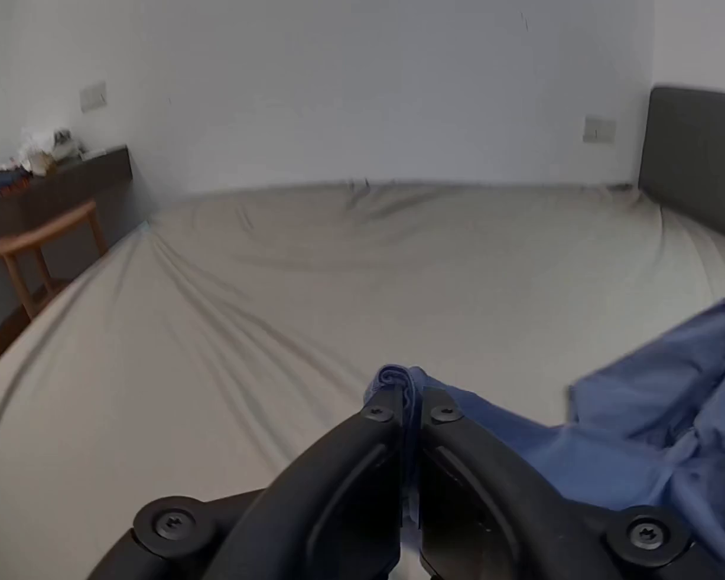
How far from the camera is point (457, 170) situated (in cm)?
120.1

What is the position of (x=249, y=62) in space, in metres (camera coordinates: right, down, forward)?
(-0.451, -0.802, 1.006)

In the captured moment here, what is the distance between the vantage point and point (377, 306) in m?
0.593

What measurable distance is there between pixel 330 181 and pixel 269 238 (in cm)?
48.2

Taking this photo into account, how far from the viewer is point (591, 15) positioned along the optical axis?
79.9 cm

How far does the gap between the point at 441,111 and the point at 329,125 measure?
42.0 cm

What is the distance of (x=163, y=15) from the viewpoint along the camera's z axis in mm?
880

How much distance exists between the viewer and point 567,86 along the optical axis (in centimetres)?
98.3

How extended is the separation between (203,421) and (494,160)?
1256 millimetres

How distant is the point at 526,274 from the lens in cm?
64.5

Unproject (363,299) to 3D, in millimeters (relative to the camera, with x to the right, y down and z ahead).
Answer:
(1, 17, 618)

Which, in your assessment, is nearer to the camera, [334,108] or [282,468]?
[282,468]

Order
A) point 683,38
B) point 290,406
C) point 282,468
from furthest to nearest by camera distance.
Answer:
point 683,38 > point 290,406 > point 282,468

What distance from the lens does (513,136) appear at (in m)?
1.114

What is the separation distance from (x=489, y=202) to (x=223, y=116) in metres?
1.037

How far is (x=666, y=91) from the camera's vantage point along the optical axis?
2.651 feet

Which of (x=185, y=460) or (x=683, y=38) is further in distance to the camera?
(x=683, y=38)

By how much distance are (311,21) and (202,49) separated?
1.441ft

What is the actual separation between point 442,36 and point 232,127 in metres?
0.856

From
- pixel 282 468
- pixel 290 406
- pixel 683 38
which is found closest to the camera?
pixel 282 468

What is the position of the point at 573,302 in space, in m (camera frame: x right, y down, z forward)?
(0.392, 0.034, 0.548)

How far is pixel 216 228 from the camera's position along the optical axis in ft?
3.121

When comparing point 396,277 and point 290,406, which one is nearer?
point 290,406
